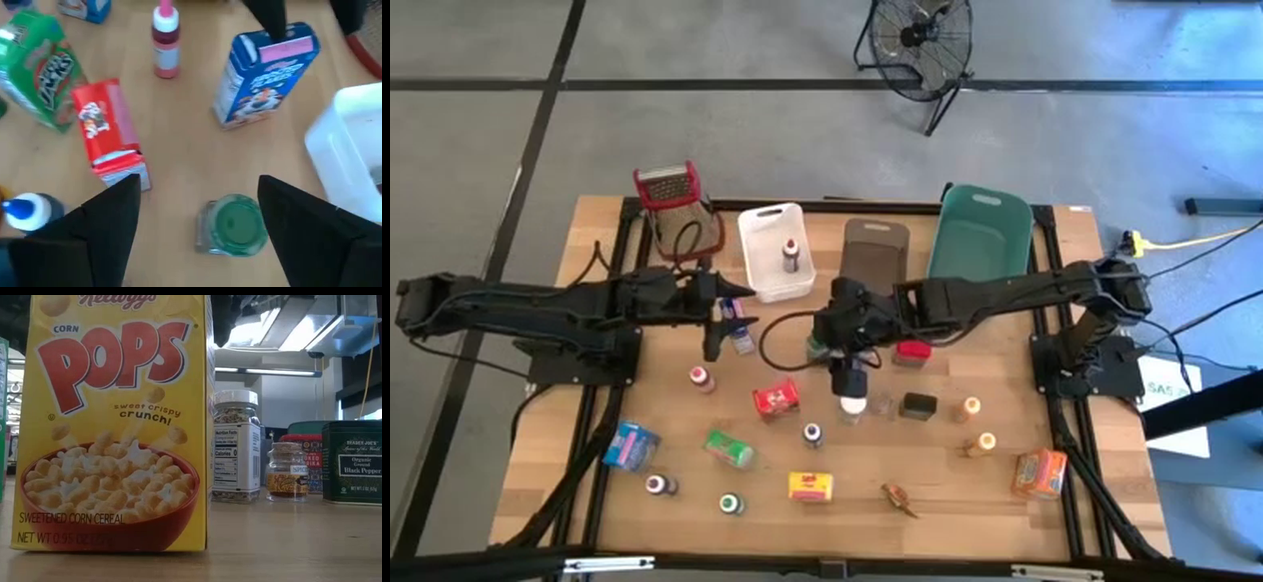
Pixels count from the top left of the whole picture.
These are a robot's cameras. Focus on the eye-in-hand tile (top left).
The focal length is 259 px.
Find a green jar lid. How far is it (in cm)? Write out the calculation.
Pixel: (235, 225)
Edge pixels: (226, 195), (245, 256)
Span in pixels = sqrt((245 - 226)^2 + (256 - 195)^2) = 64 px
Physical span: about 4.4 cm
Depth = focal length * physical span / span in pixels = 259 * 4.4 / 64 = 17.8 cm
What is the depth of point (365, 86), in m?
0.272
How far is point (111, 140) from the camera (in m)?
0.187
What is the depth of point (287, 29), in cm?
23.6
